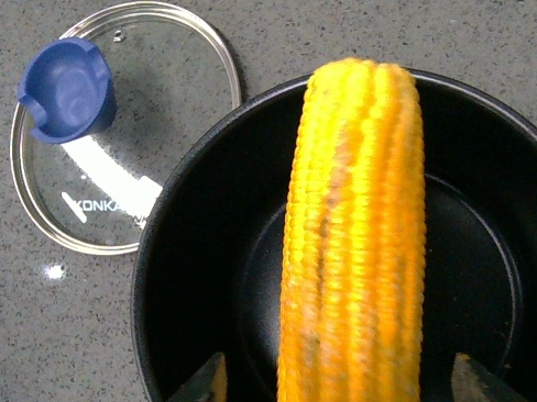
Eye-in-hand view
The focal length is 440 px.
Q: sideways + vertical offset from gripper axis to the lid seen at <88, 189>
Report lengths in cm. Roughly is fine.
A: Go 15 cm to the left and 3 cm down.
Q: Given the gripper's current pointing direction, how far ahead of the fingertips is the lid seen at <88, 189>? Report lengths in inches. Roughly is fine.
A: Estimated 8 in.
